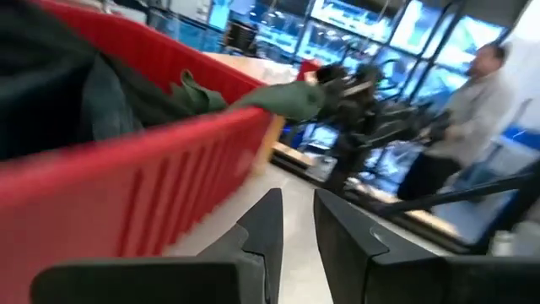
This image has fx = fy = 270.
How far ahead of the fingertips is the teal garment at (293, 100), measured along the gripper's pointing direction? Round it. Write numbers in words.
Thirty-four centimetres.
